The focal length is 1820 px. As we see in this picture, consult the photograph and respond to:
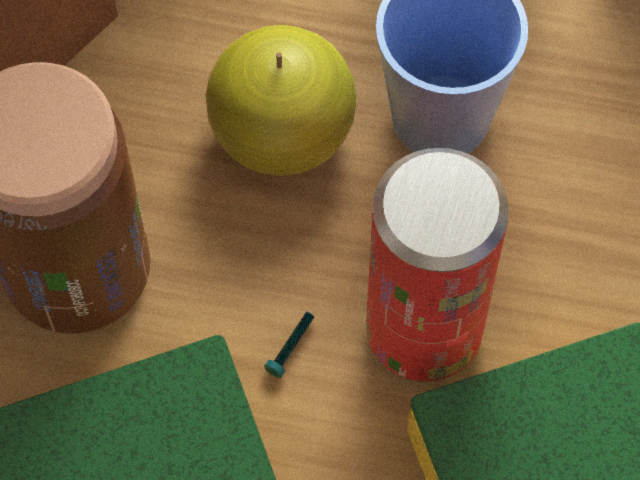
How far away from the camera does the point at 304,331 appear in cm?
82.2

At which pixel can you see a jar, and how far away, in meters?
[66,202], 0.709 meters

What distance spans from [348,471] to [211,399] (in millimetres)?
72

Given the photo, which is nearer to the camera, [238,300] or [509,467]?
[509,467]

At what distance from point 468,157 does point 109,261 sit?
0.162 meters

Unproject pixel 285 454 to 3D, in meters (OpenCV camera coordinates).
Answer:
(-0.015, 0.095, 0.804)

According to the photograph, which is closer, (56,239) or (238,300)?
(56,239)

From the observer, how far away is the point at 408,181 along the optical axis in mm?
710

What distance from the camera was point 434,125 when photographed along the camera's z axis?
821 millimetres

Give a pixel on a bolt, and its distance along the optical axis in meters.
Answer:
[288, 347], 0.818 meters

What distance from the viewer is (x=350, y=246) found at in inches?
33.28

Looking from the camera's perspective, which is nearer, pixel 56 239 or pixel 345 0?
pixel 56 239

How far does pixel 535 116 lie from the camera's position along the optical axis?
873mm

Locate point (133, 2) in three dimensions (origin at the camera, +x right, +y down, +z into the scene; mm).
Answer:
(-92, -117, 899)

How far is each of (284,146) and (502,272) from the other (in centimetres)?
11.8

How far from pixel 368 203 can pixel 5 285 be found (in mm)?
173

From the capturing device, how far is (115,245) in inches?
30.04

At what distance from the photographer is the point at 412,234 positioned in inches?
27.58

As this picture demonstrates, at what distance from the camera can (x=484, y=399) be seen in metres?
0.772
